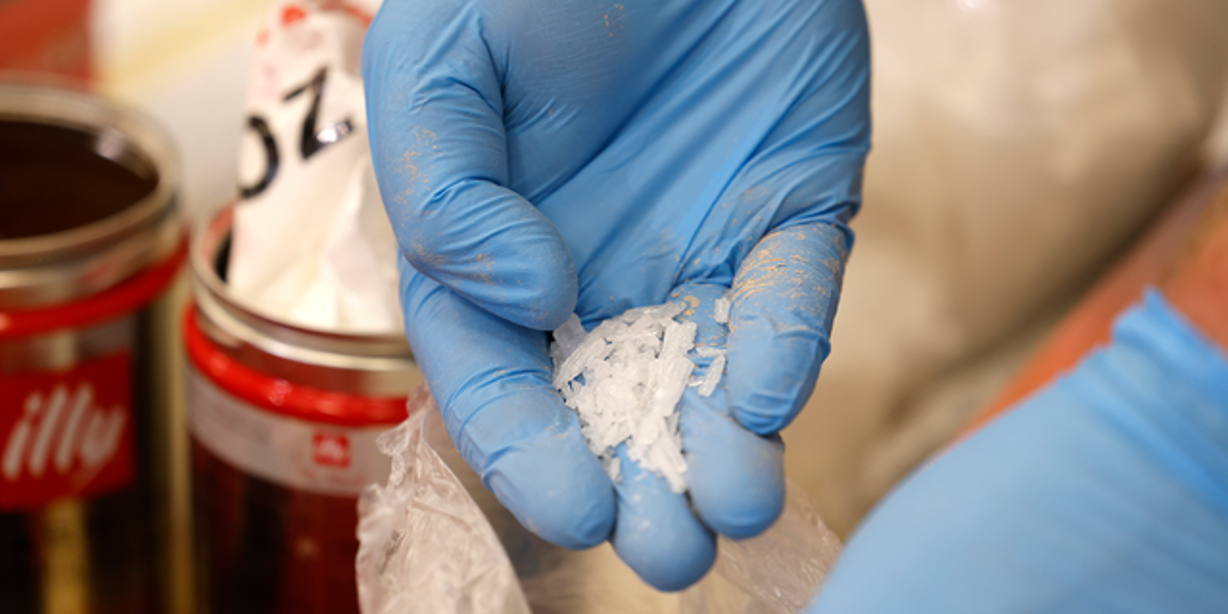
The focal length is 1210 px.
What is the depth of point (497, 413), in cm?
29.2
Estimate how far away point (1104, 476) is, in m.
0.250
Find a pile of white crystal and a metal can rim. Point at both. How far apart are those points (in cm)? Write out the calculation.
Pile of white crystal: pixel (634, 384), depth ~ 30.6 cm
Metal can rim: pixel (275, 330), depth ~ 40.6 cm
Gap across the image ~ 11.9 cm
Depth gap = 40.6 - 30.6 = 10.0 cm
Straight-line distance = sqrt(gap across the image**2 + depth gap**2) = sqrt(11.9**2 + 10.0**2) = 15.5 cm
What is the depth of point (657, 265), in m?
0.339
